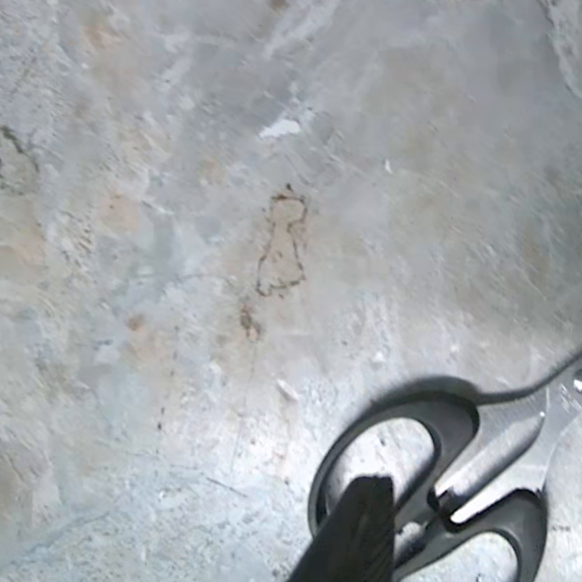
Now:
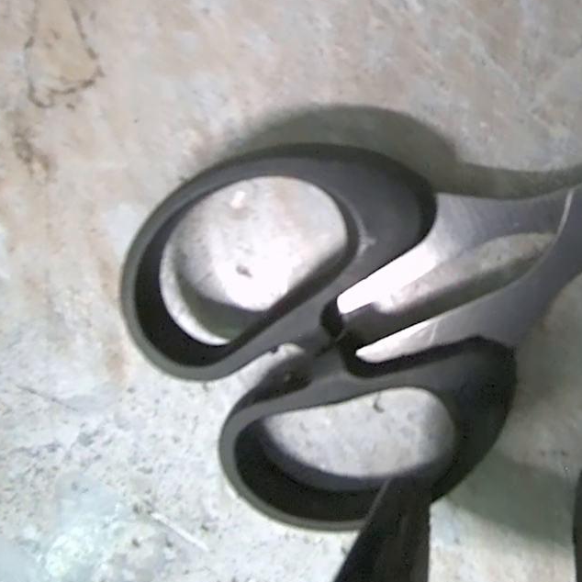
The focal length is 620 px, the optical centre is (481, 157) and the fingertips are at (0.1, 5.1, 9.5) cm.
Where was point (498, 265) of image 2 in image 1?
[518, 440]
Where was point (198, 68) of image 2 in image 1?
[363, 278]
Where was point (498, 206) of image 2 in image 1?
[512, 405]
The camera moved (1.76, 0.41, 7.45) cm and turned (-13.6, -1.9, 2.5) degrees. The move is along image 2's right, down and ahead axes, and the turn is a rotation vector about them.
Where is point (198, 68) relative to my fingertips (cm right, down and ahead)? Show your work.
In image 1: (363, 278)
Lens distortion: small
Corrected for the turn = (363, 278) rotated by (13.6, 1.9, -2.5) degrees = (388, 134)
Shift in x = 388 − 198 = 190 px
Pixels from centre = 388 − 481 = -93 px
Depth = (focal length × move right − pixels from centre × move ahead) / shift = (620 × 1.76 − (-93) × 7.45) / 190 = (1091.2 − (-692.85)) / 190 = 1784.05 / 190 = 9.4 cm
Right of the camera = (x − centre x) × depth / focal length = (198 − 481) × 9.4 / 620 = -4.3 cm
Down from the camera = (y − centre y) × depth / focal length = (68 − 157) × 9.4 / 620 = -1.3 cm
From the fingertips = (right, down, depth) − fingertips = (-4.3, -1.3, 9.4) − (0.1, 5.1, 9.5) = (-4.4, -6.4, -0.1) cm
Would closing now pinch that exact spot? no
